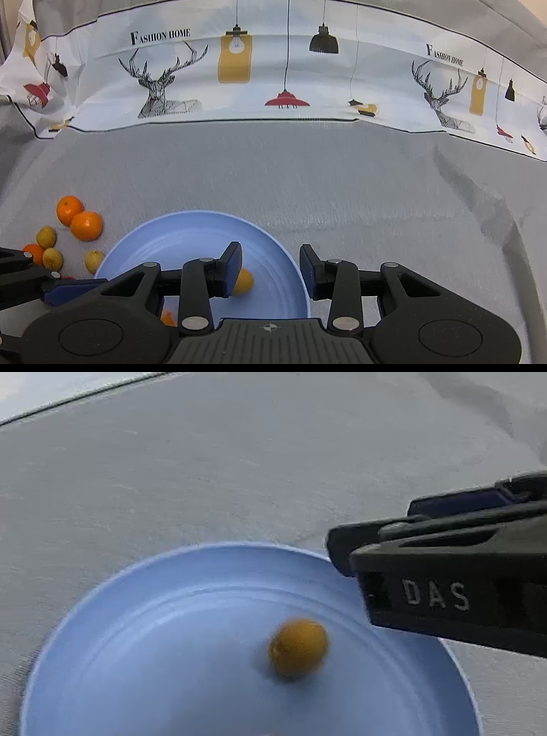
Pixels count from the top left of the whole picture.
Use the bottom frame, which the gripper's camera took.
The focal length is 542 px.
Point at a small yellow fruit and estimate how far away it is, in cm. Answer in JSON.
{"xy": [297, 647], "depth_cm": 25.0}
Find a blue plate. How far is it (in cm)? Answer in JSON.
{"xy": [159, 663], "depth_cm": 25.7}
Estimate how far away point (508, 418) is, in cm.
42.5
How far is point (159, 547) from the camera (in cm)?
30.8
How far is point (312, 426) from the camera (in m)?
0.391
